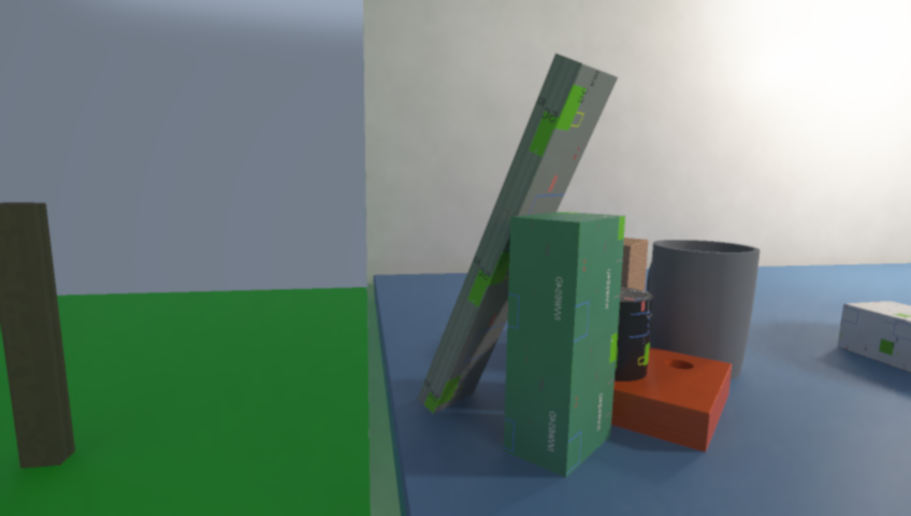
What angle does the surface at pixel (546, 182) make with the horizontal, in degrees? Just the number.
66
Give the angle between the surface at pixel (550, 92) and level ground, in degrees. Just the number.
90
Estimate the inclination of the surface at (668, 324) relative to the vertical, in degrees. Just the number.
3
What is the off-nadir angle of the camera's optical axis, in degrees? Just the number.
80
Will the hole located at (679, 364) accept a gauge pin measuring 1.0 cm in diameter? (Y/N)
Y
